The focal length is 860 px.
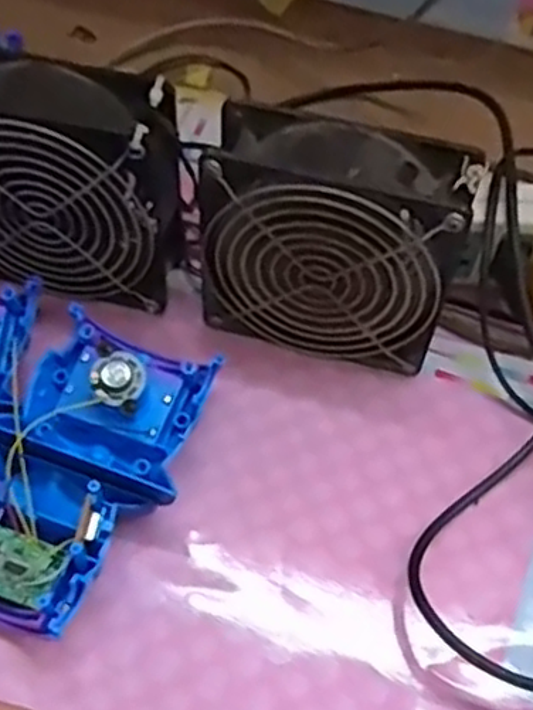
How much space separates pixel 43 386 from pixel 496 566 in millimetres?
234

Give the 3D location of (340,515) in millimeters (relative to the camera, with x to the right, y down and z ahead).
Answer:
(36, 78, 408)

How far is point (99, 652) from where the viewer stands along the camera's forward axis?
36.7cm

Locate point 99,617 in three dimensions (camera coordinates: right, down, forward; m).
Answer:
(-0.076, 0.120, 0.377)

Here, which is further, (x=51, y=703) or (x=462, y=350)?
(x=462, y=350)

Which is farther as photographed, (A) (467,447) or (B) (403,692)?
(A) (467,447)

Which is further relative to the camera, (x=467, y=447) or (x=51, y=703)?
(x=467, y=447)

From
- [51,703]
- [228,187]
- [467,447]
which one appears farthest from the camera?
[467,447]

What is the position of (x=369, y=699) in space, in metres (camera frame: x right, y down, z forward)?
(0.045, 0.150, 0.358)

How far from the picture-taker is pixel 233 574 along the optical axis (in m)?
0.389

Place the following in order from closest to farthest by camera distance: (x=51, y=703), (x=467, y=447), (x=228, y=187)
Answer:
(x=51, y=703)
(x=228, y=187)
(x=467, y=447)

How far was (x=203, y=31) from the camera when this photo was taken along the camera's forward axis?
0.592 m

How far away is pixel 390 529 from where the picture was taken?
15.89 inches

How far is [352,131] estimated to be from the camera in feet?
1.272

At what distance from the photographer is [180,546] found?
39.7cm

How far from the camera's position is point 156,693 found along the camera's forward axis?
0.355 metres

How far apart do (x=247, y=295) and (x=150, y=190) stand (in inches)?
2.73

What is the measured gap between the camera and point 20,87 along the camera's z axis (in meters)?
0.400

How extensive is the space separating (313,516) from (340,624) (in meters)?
0.054

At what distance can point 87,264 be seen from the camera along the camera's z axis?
1.486ft

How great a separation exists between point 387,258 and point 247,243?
0.066 meters

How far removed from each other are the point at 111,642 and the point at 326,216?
21.2cm

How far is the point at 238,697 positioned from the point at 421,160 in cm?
24.9
